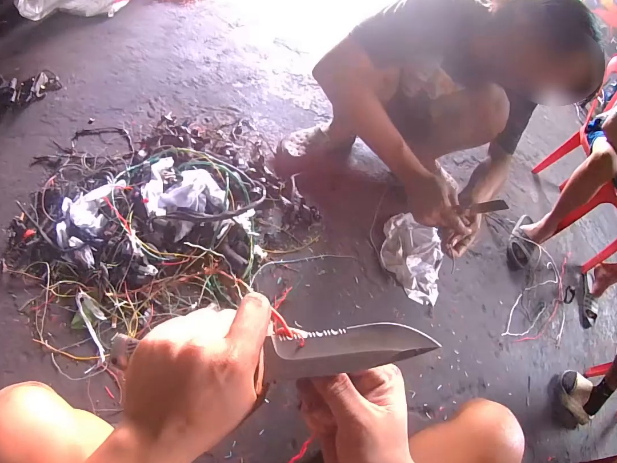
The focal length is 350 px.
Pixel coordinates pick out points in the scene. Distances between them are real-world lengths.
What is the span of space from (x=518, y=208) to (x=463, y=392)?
0.78 meters

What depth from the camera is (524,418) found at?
2.805ft

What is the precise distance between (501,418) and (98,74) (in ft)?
5.04

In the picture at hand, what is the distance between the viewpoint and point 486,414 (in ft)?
1.08

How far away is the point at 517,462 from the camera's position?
292 millimetres

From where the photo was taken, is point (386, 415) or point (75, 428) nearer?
point (386, 415)

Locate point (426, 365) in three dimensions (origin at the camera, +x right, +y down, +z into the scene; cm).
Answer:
(32.4, 33.4, 83.7)

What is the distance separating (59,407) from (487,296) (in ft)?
3.65

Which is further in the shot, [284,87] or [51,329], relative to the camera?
[284,87]

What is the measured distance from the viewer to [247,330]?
8.30 inches

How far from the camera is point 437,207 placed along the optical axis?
0.59 meters

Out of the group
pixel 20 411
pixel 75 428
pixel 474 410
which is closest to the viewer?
pixel 20 411

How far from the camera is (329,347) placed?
8.77 inches

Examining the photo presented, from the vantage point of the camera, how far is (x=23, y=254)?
2.303ft

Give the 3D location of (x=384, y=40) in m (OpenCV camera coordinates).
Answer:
(0.172, -0.382, 0.624)

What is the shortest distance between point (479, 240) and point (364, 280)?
0.48m

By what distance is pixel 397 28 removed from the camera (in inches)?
23.19

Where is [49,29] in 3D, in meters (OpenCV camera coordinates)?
(-1.328, -1.208, 1.311)

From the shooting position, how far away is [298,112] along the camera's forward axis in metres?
1.18

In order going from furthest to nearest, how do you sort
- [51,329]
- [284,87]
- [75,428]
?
[284,87], [51,329], [75,428]

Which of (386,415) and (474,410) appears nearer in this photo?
(386,415)

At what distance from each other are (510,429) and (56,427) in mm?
477

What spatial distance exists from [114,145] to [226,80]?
48.0 centimetres
